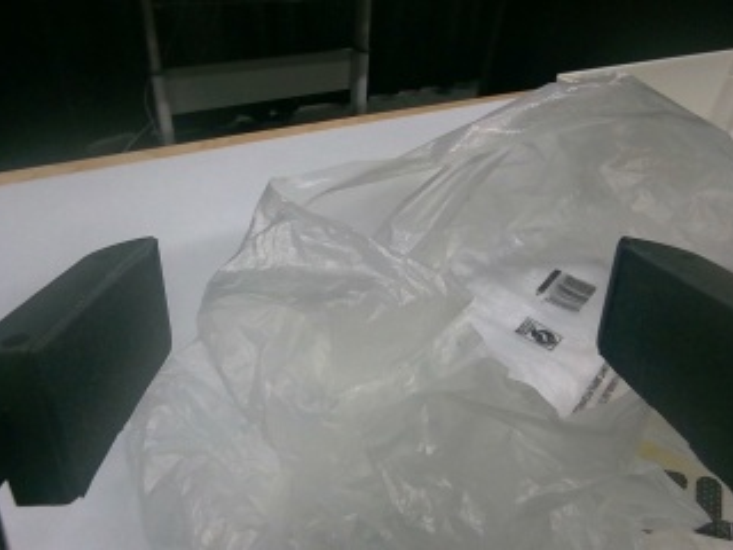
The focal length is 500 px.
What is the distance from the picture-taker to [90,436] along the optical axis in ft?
0.236

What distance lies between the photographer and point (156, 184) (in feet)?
1.288

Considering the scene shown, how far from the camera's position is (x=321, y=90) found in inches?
76.71

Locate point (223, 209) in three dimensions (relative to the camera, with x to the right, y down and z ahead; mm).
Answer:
(-107, -49, 368)

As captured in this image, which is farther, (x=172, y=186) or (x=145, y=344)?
(x=172, y=186)

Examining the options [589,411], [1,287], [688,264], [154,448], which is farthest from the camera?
[1,287]

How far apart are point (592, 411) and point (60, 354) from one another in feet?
0.752

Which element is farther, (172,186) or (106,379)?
(172,186)

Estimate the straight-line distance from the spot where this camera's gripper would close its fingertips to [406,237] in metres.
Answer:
0.149

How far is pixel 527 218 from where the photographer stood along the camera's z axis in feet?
1.041

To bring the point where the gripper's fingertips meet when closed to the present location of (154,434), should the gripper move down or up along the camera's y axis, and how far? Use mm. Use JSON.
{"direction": "down", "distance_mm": 71}

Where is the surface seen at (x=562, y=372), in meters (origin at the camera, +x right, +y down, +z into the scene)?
(0.100, 0.050, 0.257)

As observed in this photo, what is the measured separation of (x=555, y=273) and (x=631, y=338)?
0.238 meters

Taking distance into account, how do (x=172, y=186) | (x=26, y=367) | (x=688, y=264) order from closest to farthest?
(x=26, y=367)
(x=688, y=264)
(x=172, y=186)

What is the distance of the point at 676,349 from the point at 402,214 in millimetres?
177

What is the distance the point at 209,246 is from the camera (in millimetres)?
328

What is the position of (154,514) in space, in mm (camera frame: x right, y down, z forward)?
(-78, 89, 180)

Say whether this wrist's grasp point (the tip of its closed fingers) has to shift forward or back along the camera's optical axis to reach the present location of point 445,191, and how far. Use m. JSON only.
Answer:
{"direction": "forward", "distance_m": 0.149}

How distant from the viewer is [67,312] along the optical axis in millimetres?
68

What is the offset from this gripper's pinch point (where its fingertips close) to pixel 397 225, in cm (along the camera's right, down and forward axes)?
(1.4, -2.0, 14.5)

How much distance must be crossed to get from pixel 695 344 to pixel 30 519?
0.217 m

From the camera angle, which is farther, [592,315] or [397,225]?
[592,315]

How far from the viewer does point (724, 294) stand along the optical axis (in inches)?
2.98

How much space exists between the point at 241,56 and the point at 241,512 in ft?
5.969

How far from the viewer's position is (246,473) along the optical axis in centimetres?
19.5

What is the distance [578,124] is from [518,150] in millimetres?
41

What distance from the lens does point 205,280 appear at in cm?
29.8
